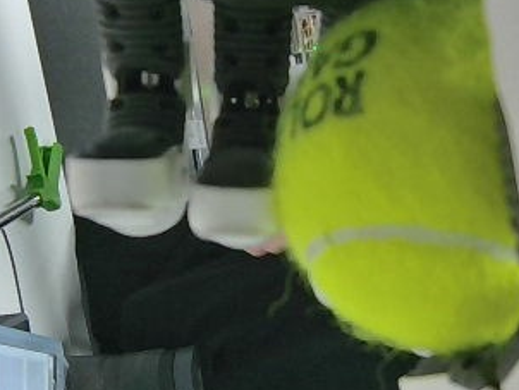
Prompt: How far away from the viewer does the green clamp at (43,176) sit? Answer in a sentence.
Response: The depth at the green clamp at (43,176) is 107.5cm.

